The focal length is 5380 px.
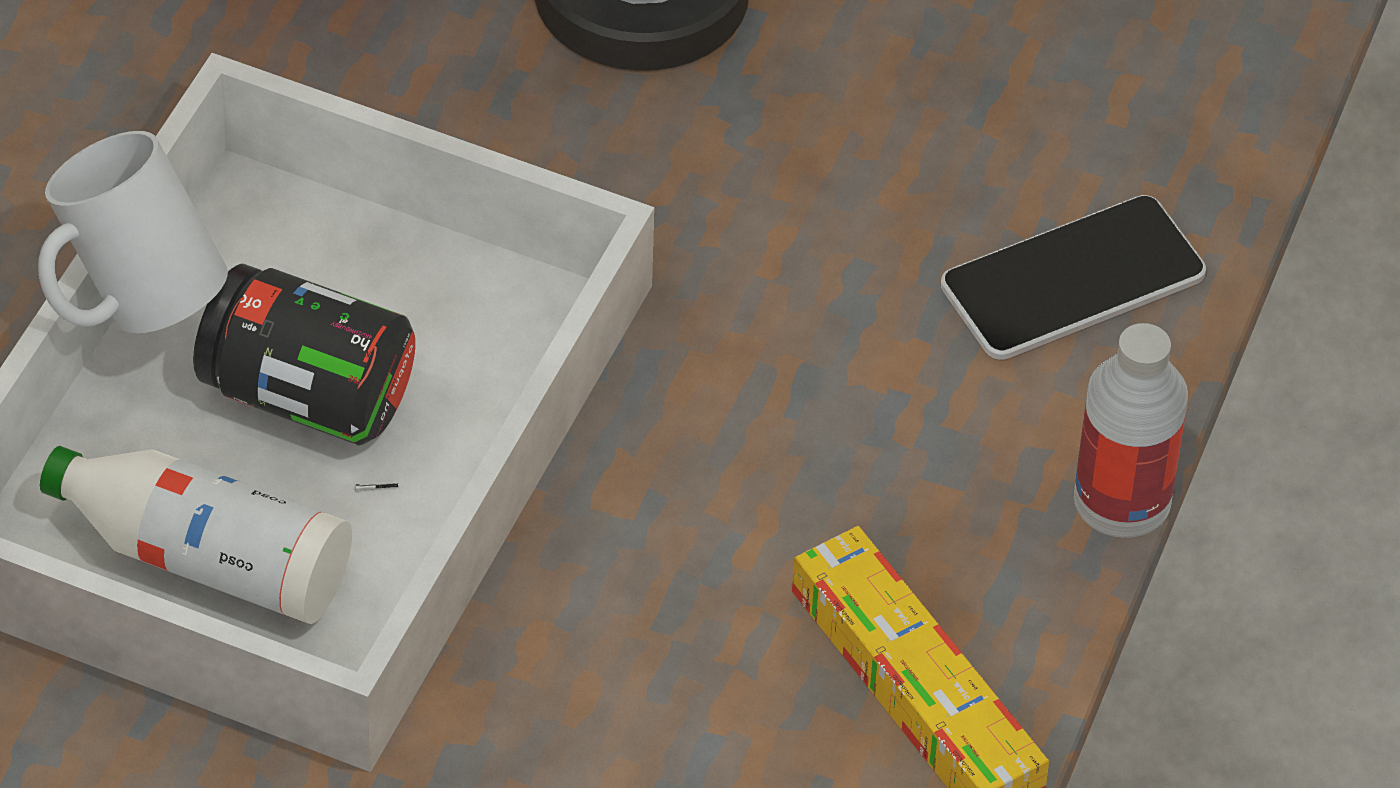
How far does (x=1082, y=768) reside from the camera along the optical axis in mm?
3934

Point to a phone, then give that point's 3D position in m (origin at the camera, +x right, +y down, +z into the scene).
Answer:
[1072, 277], at (0.230, -0.072, 3.329)

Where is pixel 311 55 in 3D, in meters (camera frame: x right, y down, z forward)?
(-0.248, -0.216, 3.438)

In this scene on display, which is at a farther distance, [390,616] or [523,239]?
[523,239]

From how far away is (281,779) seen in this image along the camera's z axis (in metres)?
3.089

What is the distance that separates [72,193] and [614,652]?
42.6cm

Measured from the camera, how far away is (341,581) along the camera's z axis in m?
3.175

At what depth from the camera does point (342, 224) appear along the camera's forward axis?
10.980 feet

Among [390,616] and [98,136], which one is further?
[98,136]

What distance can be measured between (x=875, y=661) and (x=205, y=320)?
45.2cm

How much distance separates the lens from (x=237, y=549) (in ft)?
10.232

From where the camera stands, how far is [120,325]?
3.211 metres

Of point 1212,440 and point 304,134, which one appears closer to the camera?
point 304,134

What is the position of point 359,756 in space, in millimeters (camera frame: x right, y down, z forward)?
(-195, 208, 3087)

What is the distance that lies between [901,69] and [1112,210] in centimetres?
17.8

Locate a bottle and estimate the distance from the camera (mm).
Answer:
(1131, 436), 3139 mm

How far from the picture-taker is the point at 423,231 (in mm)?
3345

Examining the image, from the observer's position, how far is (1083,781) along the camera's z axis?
12.884 feet

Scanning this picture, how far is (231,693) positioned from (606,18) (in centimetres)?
56.3
